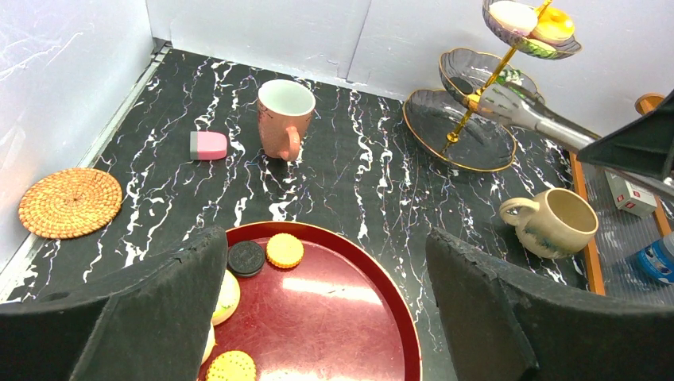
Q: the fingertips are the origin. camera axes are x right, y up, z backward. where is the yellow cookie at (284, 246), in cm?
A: (-5.7, -4.9, -28.9)
